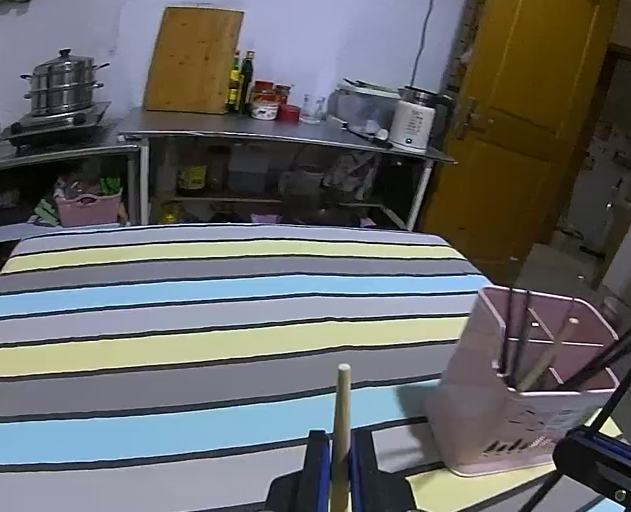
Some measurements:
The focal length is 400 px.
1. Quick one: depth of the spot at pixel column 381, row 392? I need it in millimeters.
369 millimeters.
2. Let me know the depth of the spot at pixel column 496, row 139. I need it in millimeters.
1561 millimeters.
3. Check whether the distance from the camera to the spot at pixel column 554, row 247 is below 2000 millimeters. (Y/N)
N.
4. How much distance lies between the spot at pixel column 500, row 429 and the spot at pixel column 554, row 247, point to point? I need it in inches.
136 inches.
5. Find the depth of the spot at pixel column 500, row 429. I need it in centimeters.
27 centimeters.
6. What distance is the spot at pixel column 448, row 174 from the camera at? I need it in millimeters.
1578 millimeters.
